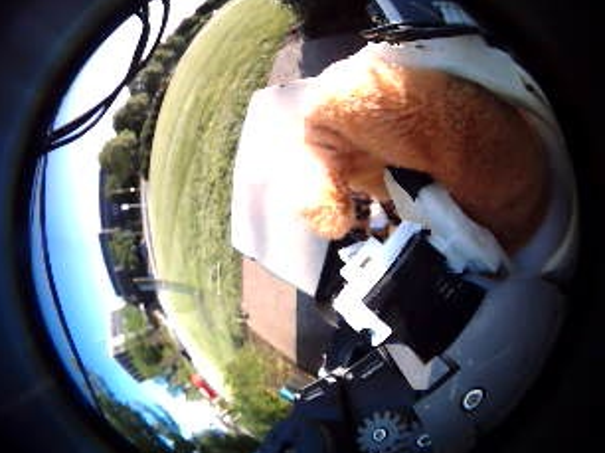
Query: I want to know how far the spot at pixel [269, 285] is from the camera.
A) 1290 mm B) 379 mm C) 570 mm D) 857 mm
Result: A
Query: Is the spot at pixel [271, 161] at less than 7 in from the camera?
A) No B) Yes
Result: A
